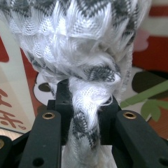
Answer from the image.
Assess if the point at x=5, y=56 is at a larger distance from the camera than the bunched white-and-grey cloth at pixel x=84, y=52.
yes
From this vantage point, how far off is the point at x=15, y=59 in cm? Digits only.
11.6
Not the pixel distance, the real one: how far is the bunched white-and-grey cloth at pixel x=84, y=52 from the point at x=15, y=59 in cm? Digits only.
7.2
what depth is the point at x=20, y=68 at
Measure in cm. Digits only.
12.2
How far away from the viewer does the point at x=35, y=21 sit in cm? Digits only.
6.7
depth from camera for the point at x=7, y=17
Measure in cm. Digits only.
6.8
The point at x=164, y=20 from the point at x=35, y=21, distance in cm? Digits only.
6.5
